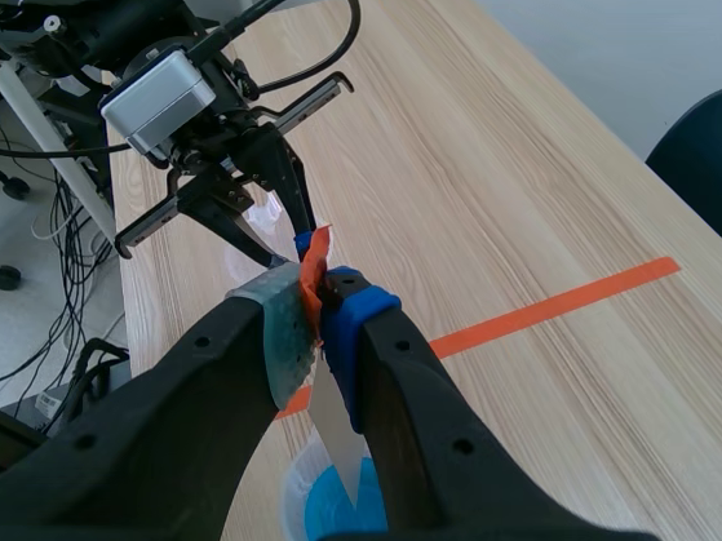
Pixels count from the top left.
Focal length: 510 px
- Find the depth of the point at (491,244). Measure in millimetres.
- 528 millimetres
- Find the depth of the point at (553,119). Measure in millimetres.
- 631 millimetres
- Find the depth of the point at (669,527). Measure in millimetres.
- 366 millimetres
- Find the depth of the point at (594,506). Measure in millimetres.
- 379 millimetres
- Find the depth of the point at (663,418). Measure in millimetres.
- 411 millimetres
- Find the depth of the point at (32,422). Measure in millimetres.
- 678 millimetres
